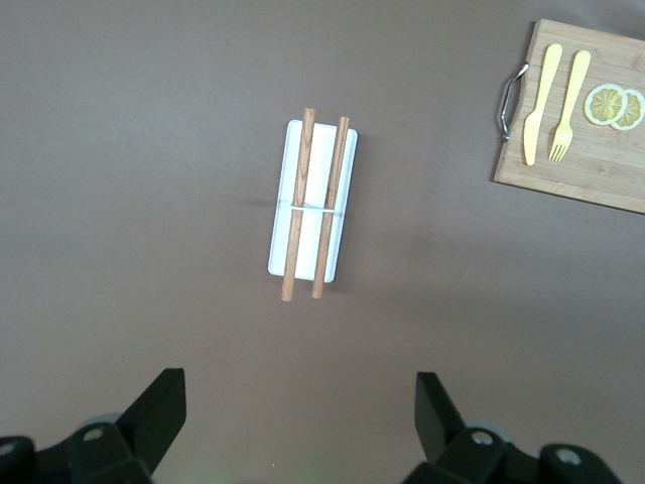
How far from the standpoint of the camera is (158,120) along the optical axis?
0.59m

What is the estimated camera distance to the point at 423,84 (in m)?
0.59

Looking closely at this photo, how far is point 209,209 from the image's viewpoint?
616 mm

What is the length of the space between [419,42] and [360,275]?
0.37 metres

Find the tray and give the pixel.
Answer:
(348, 158)

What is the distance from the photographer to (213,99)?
1.929 ft

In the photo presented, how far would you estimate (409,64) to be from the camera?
0.58m

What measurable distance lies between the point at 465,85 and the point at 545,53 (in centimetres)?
12.1

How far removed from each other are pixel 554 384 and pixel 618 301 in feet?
0.58

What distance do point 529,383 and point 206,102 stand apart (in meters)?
0.71

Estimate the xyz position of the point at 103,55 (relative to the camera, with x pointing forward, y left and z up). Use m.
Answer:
(0.574, 0.330, 0.282)

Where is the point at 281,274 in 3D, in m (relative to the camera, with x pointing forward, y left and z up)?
(0.623, 0.070, -0.045)

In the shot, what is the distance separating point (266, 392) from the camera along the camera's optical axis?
670mm

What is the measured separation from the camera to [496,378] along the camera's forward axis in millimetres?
673

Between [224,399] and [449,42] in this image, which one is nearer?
[449,42]

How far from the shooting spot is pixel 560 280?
64.6 centimetres

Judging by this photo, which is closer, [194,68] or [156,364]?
[194,68]
